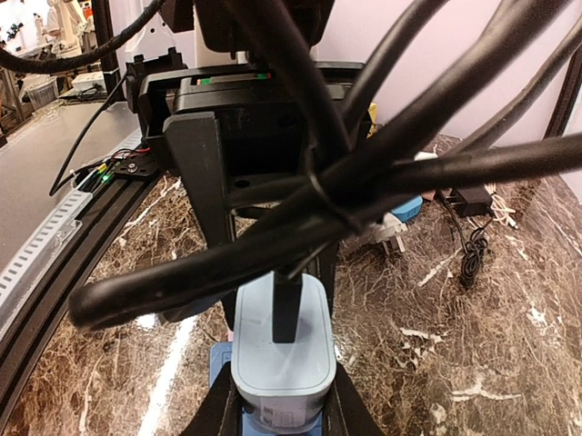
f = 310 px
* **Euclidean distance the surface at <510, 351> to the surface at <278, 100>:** 283 mm
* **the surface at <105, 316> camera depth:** 45 mm
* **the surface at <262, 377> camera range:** 78 mm
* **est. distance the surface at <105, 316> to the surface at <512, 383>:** 294 mm
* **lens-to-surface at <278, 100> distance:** 109 mm
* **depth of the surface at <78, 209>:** 345 mm
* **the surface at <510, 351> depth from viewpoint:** 212 mm
